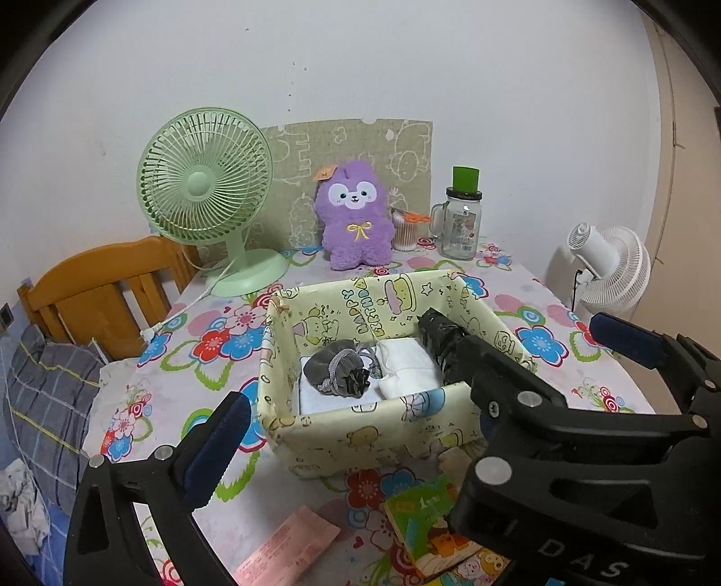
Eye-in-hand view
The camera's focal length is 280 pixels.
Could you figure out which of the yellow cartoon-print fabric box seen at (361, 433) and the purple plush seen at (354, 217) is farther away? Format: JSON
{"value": "purple plush"}
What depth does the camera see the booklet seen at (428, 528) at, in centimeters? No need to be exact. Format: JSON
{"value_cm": 15}
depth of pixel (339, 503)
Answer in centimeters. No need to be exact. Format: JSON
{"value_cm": 19}
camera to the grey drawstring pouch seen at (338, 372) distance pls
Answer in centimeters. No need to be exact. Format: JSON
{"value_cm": 25}
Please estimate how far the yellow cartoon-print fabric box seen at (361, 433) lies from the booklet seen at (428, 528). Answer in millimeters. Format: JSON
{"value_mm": 91}
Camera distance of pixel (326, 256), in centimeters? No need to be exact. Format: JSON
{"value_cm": 57}
